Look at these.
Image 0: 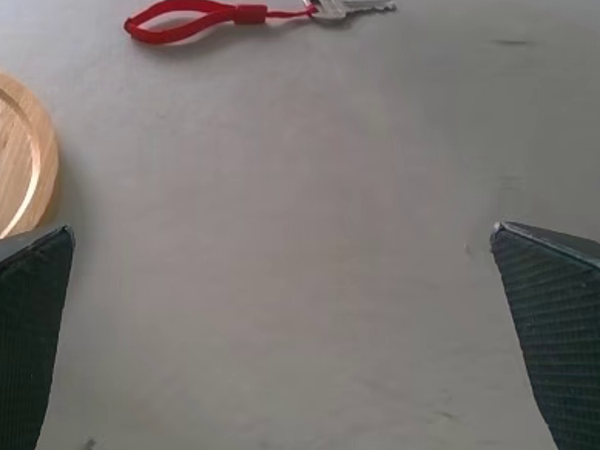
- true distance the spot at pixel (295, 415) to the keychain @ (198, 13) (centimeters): 20.9
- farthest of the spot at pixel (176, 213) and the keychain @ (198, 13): keychain @ (198, 13)
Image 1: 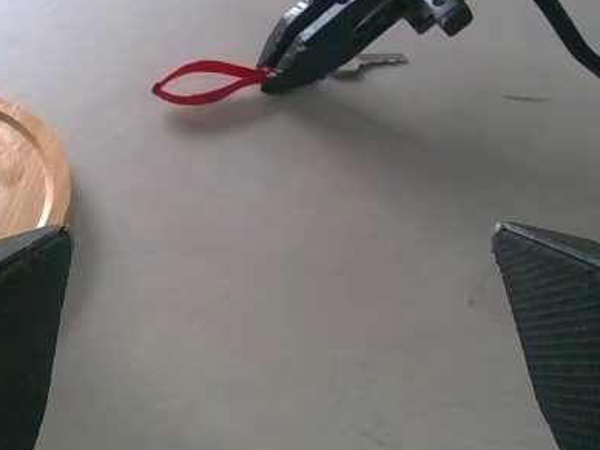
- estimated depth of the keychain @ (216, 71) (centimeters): 31.0
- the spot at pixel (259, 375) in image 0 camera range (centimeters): 20.1
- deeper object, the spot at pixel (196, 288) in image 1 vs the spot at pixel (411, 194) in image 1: spot at pixel (411, 194) in image 1
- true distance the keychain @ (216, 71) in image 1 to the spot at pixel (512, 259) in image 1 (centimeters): 23.9
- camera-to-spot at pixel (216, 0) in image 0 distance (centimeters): 31.8
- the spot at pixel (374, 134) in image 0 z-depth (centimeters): 28.0
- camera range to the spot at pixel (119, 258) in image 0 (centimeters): 21.7
